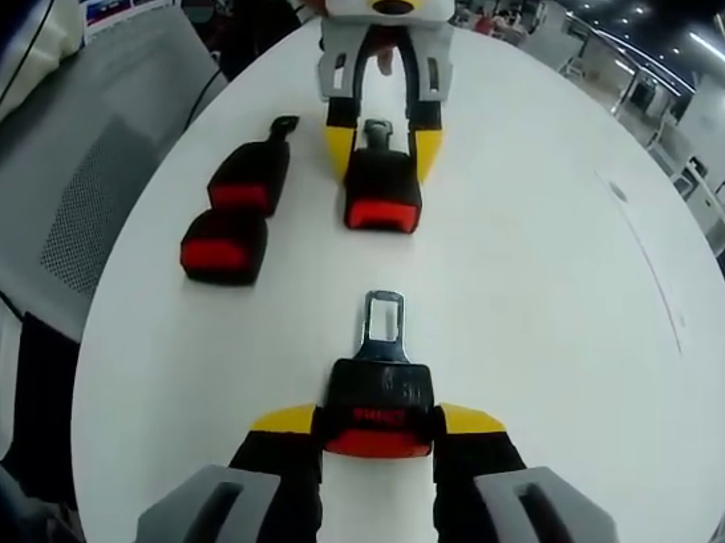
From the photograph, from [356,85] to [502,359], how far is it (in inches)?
8.29

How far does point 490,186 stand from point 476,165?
31 millimetres

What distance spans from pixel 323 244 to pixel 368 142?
0.120 metres

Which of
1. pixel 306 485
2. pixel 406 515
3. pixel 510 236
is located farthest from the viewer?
pixel 510 236

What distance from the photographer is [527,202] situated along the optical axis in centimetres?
23.9

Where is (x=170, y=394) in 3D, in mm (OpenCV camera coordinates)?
(-111, 69, 122)

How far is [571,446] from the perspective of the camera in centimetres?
12.1

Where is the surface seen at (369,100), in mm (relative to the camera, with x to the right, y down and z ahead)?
(9, -216, 306)

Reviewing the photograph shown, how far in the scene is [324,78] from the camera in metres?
0.165

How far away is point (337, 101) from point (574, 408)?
0.898 feet

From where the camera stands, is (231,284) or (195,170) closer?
(231,284)

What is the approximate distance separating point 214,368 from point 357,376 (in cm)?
8.2

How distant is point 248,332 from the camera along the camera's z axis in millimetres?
149

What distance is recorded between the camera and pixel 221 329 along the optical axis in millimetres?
148

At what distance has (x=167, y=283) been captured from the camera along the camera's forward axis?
16.0 cm

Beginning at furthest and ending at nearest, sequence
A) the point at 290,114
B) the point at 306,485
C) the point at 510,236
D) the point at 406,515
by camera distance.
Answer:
the point at 290,114
the point at 510,236
the point at 406,515
the point at 306,485

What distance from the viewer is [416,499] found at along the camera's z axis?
107 mm

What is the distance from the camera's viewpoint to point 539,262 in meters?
0.201

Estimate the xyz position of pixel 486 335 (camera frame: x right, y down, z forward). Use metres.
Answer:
(0.079, 0.040, 0.162)

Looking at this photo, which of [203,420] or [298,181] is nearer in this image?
[203,420]

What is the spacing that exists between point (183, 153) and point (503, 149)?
14.20 inches

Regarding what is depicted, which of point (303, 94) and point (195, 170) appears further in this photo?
point (303, 94)

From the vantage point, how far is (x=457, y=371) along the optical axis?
14.8cm
